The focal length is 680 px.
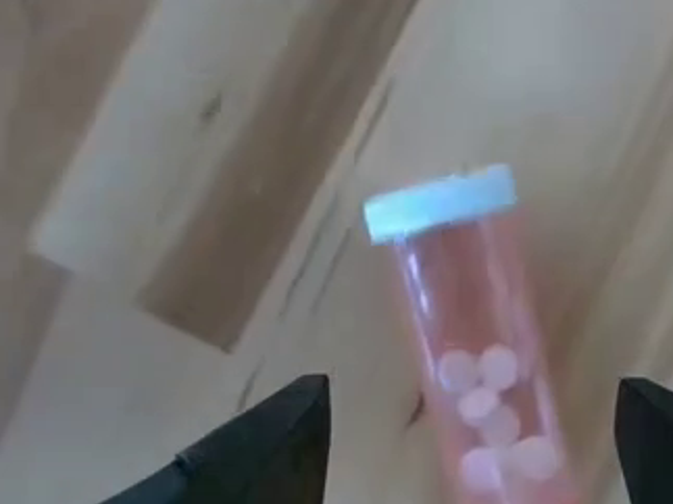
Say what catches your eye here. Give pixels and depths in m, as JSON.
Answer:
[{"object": "pink bottle", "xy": [478, 359], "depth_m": 0.129}]

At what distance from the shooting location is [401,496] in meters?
0.129

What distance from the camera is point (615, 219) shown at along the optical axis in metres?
0.128

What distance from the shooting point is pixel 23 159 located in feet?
0.447

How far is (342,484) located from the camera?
0.427 ft

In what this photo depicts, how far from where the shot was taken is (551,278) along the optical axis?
0.128m

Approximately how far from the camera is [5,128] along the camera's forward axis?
0.448 ft

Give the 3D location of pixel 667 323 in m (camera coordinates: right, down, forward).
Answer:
(0.066, 0.014, 0.126)

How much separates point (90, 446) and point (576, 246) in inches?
3.99

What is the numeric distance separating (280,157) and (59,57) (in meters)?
0.045

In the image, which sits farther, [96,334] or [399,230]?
[96,334]

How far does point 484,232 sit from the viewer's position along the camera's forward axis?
0.422 ft

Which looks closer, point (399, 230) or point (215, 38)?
point (399, 230)

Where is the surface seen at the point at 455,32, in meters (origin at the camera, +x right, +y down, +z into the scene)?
(0.023, -0.042, 0.131)

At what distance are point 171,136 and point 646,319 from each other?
9.9 cm

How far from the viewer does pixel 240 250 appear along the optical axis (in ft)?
0.436

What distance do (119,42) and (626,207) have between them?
0.335 feet
